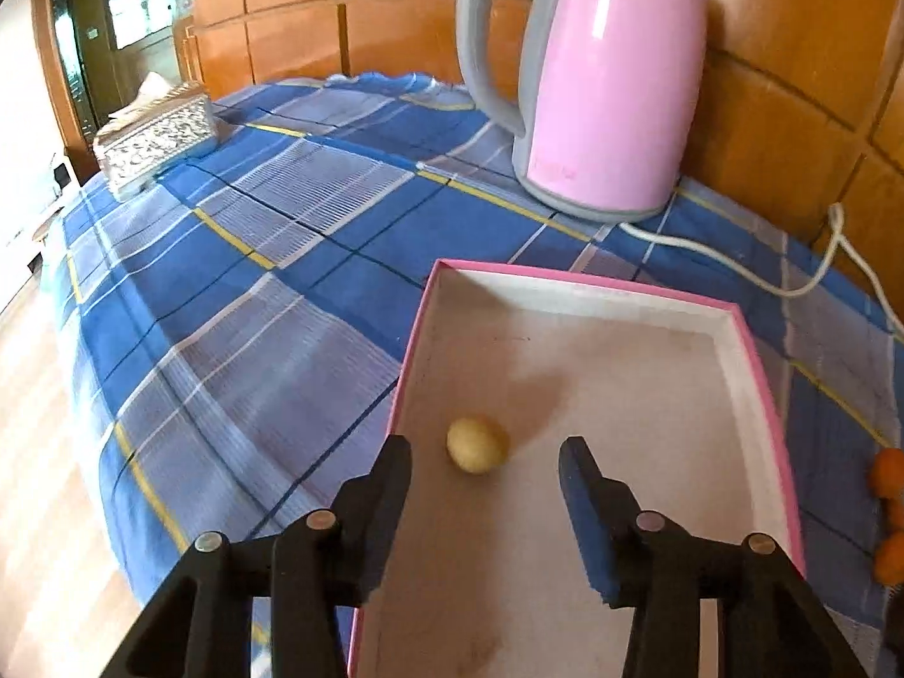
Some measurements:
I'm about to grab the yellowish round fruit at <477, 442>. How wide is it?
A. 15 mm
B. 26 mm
B. 26 mm
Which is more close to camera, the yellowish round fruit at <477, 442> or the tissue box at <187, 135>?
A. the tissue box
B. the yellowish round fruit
B. the yellowish round fruit
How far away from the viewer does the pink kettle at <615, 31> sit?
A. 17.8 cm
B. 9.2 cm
A. 17.8 cm
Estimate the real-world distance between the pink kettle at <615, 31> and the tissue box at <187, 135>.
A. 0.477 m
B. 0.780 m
A. 0.477 m
